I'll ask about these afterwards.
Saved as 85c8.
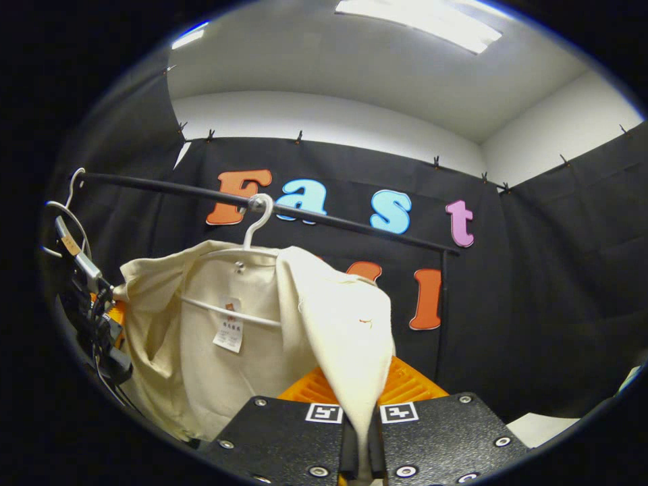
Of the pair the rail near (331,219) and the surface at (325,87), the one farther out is the surface at (325,87).
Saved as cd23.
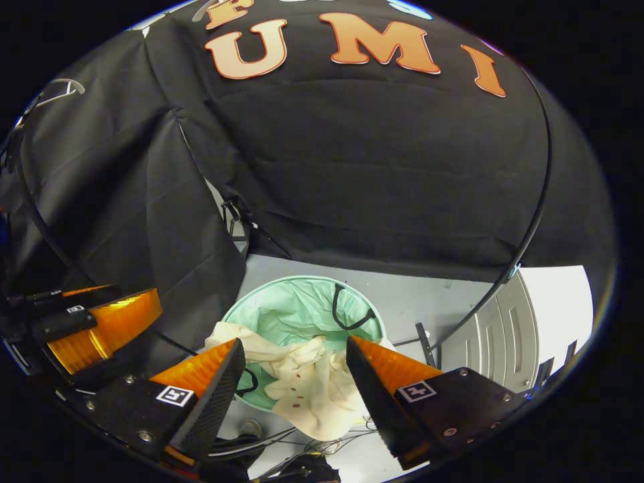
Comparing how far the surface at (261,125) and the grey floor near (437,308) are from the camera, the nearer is the surface at (261,125).
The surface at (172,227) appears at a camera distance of 0.699 meters.
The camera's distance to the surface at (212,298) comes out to 0.937 meters.
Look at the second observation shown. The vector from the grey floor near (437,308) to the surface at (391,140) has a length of 0.946 meters.
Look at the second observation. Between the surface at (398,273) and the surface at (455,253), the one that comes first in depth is the surface at (455,253).
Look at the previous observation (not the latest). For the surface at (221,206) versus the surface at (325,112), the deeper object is the surface at (325,112).
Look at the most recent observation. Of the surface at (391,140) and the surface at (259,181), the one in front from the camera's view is the surface at (391,140).
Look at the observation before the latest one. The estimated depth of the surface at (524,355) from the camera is 0.622 meters.
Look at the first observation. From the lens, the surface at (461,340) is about 0.786 meters away.
